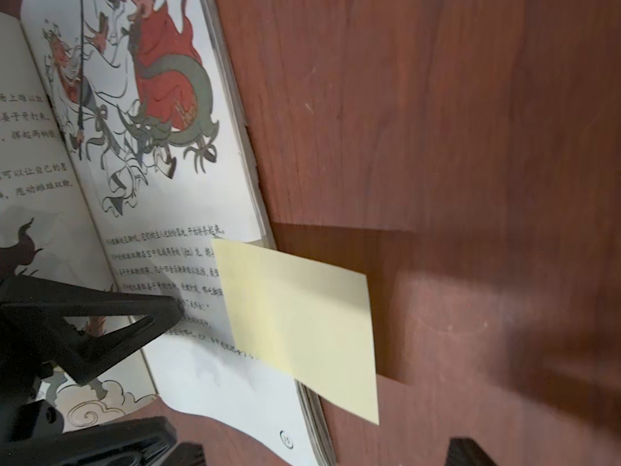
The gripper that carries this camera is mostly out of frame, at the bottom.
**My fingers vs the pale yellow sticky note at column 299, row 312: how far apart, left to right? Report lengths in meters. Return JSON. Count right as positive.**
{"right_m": -0.013}

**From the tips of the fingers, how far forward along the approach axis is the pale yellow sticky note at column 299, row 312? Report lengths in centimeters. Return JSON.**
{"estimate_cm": 5.8}

